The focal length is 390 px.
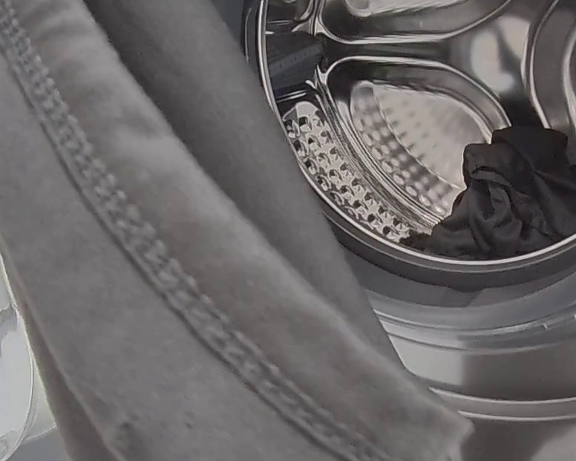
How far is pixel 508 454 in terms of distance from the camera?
23.4 centimetres

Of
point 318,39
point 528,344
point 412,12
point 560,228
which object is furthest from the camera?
point 318,39

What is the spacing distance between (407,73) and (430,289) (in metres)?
0.32

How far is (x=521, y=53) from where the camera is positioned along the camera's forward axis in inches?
14.27

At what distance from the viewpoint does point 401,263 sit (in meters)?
0.32

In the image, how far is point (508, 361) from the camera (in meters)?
0.21

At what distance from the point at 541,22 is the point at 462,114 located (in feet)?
0.46

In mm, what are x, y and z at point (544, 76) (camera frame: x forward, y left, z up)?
(355, -261, 177)

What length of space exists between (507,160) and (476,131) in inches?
4.93

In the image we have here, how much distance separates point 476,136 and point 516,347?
0.31m

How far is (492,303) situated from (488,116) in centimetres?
29.1

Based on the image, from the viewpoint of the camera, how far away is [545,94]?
0.36 meters

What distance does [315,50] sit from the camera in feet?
1.67

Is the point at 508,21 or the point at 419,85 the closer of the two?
the point at 508,21

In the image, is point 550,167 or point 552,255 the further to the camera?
point 550,167

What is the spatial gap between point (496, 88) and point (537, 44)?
0.07 m

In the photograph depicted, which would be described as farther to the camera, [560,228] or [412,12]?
[412,12]

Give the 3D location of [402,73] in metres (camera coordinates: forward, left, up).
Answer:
(0.478, -0.140, 0.206)

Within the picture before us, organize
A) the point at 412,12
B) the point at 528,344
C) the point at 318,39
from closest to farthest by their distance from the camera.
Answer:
the point at 528,344, the point at 412,12, the point at 318,39

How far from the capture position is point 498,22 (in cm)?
36.6

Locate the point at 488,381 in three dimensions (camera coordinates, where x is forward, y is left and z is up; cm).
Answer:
(22.6, -13.7, -9.9)

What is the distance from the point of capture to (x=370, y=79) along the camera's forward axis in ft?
1.69

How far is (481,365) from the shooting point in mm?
226
